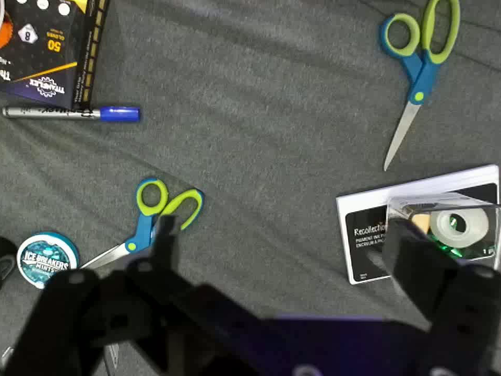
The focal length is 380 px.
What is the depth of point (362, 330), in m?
0.093
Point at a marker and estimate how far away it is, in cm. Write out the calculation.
Location: (107, 114)
Edge pixels: (2, 114), (139, 114)
Size in the image = 139 − 2 = 137 px
True size ≈ 16.7 cm
Distance = focal length × true size / size in the image = 380 × 16.7 / 137 = 46.3 cm
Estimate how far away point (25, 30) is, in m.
0.406
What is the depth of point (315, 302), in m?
0.544
